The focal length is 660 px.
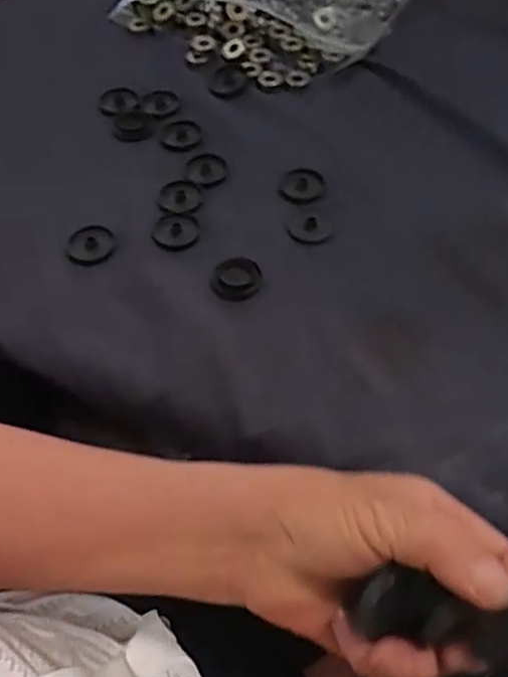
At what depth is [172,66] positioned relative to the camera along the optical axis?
2.010 ft

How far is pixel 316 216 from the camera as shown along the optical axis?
1.590 ft

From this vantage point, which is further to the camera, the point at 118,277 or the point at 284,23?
the point at 284,23

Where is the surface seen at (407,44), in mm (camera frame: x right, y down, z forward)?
(143, -273, 618)

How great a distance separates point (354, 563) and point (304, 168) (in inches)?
13.74

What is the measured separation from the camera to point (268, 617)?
26.8 centimetres

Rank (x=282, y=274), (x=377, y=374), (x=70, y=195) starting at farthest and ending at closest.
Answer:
(x=70, y=195)
(x=282, y=274)
(x=377, y=374)

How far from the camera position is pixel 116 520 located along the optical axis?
277mm

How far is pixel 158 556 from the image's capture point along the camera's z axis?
10.77 inches

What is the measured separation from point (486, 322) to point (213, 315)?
0.567 feet

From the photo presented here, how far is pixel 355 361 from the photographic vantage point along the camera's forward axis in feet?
1.338

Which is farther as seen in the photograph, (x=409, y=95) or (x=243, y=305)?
(x=409, y=95)

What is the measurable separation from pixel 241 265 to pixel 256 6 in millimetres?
323

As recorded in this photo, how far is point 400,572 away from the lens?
0.787 feet

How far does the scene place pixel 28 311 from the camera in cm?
44.7

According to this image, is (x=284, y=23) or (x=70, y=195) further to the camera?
(x=284, y=23)

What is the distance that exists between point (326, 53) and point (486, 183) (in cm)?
20.6

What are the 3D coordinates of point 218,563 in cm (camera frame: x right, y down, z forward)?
(-1.4, 9.2, 26.9)

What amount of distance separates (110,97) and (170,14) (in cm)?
12.7

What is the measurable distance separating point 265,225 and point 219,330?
97mm

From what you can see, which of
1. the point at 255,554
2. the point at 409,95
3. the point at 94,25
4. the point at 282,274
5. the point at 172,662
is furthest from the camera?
the point at 94,25

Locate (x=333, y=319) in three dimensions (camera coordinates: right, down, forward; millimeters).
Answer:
(51, -12, 427)

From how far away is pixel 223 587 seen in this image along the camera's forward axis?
27.1 centimetres
